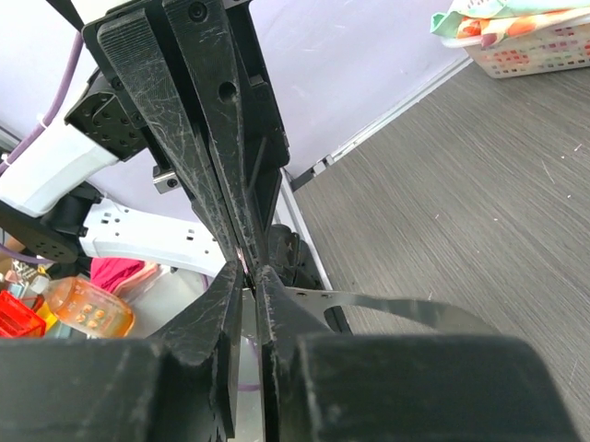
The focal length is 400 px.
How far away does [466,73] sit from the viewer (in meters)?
0.65

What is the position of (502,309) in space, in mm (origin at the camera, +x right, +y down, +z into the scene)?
(214, 93, 432)

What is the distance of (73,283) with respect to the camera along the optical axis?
0.71 meters

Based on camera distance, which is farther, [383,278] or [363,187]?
[363,187]

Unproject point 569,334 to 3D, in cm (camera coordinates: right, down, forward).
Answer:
(25.2, 10.5, 38.9)

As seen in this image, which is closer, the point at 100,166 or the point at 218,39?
the point at 218,39

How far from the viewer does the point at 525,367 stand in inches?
1.42

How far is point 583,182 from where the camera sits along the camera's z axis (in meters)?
0.46

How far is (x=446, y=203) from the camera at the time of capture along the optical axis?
1.777 ft

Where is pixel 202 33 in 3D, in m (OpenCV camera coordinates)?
(-0.037, -0.075, 0.156)

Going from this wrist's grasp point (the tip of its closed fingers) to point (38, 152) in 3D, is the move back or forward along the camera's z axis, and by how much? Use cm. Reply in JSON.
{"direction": "forward", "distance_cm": 19.8}

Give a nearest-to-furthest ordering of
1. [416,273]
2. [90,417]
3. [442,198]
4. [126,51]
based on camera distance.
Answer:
1. [90,417]
2. [126,51]
3. [416,273]
4. [442,198]

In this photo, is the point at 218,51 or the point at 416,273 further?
the point at 416,273

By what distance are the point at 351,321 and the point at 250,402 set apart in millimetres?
182

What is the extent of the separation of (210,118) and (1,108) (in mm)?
642

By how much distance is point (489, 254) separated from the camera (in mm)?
472

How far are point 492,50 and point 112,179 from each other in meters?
0.64

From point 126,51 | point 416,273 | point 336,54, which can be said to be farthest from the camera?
point 336,54

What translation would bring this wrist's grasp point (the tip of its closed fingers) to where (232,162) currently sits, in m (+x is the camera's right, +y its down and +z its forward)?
(-0.008, -0.044, 0.014)

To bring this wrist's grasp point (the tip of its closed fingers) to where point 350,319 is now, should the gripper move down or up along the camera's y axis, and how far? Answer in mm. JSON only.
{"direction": "down", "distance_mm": 108}

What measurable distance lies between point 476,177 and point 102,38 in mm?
495

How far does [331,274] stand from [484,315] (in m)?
0.21

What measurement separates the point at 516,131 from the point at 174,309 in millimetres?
624

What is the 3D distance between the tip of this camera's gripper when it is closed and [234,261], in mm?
9

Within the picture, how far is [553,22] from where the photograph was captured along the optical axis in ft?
1.48

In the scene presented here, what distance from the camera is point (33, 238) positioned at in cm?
42.7

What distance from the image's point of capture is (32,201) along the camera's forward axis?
39.0 centimetres
